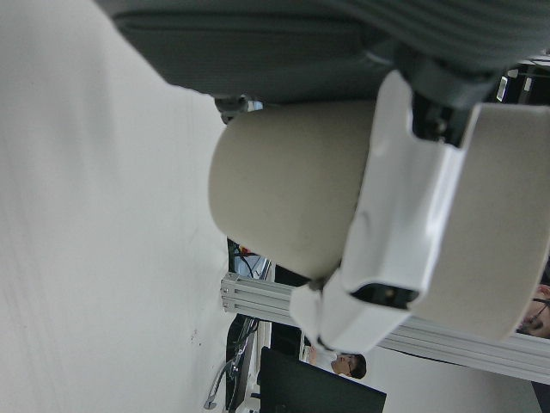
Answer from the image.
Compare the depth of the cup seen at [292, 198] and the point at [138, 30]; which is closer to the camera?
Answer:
point at [138, 30]
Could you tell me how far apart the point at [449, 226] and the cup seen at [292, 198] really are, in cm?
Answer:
4.0
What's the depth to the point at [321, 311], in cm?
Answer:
10.6
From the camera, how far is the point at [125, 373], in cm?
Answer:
43.7
